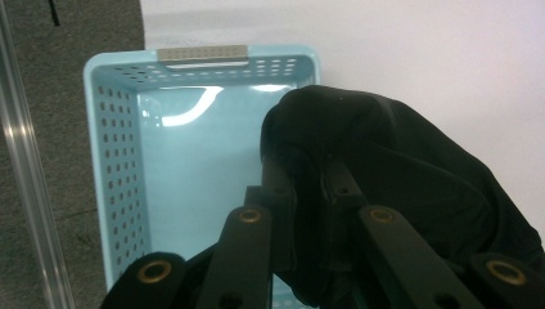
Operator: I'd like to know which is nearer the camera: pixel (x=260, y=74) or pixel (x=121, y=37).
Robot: pixel (x=260, y=74)
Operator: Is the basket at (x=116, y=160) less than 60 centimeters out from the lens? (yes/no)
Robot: yes
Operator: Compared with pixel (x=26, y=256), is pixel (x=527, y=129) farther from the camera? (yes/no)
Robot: no
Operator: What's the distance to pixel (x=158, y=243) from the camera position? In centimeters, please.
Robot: 33.6 centimeters
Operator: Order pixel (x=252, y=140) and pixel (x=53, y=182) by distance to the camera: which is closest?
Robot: pixel (x=252, y=140)
